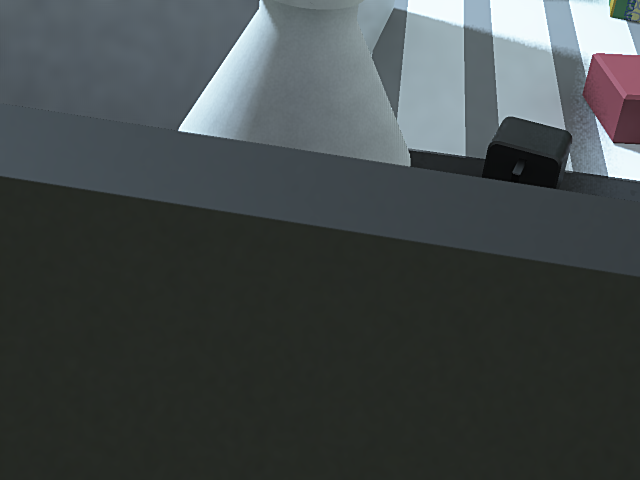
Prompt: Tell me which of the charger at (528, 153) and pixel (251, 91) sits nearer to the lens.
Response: pixel (251, 91)

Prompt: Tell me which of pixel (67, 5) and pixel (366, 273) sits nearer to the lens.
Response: pixel (366, 273)

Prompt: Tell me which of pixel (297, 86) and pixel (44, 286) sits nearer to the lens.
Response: pixel (44, 286)

